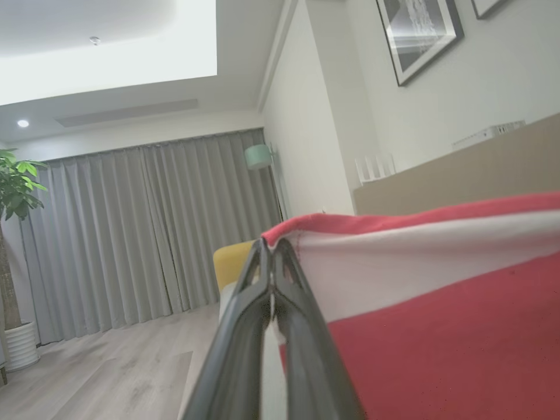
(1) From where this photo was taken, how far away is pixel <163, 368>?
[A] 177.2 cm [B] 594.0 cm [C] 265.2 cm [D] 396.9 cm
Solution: A
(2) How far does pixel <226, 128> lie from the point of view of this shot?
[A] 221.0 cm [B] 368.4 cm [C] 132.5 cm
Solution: B
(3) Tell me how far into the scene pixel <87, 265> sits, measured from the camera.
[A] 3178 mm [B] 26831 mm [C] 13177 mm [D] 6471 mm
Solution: A
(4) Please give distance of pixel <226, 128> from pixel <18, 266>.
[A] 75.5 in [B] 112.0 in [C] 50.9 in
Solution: B
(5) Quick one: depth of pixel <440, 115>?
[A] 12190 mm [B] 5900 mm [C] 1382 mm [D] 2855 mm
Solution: C
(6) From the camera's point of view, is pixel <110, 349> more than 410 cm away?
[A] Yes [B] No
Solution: B
